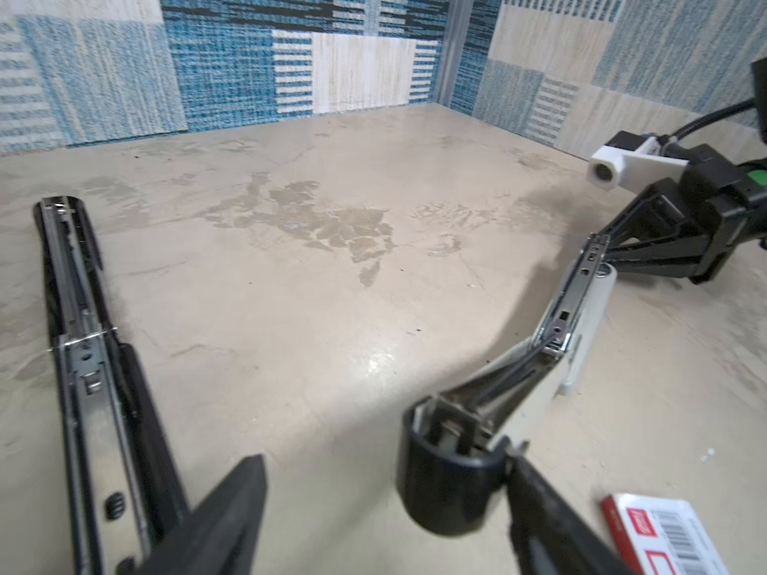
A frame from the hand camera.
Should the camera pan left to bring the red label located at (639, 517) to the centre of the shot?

no

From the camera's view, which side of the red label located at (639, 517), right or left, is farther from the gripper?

right

